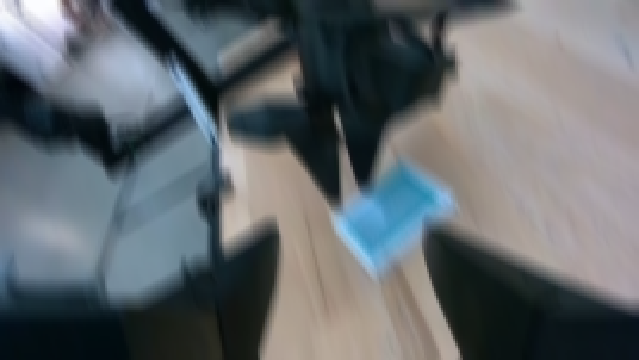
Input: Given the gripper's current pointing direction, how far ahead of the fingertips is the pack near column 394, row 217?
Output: 0.149 meters.
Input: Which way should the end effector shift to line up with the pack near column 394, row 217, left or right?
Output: Right.
